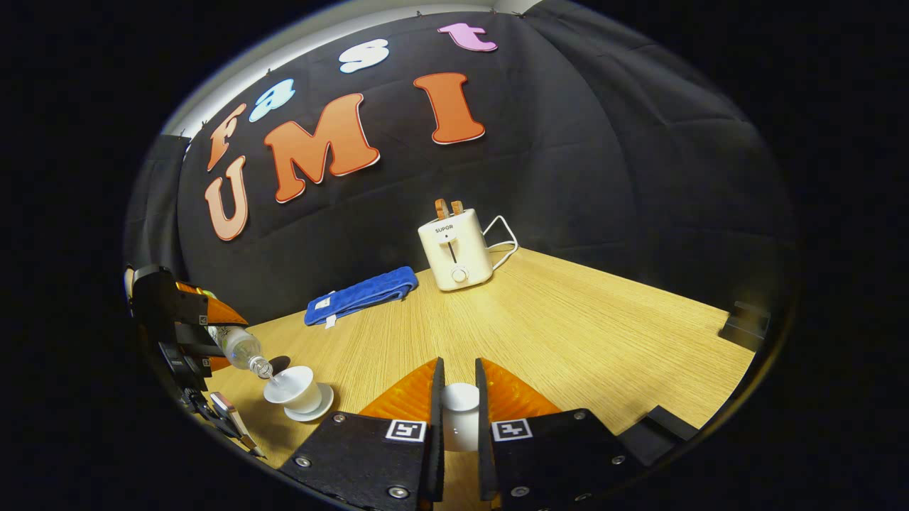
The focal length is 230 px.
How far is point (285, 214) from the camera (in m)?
0.558
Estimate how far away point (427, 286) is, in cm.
57.1
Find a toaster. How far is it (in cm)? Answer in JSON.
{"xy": [456, 248], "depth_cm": 44.1}
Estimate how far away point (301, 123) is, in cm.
45.9
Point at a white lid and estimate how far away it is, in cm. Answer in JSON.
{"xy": [459, 415], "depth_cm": 7.9}
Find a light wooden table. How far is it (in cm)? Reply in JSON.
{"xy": [569, 333], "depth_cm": 21.3}
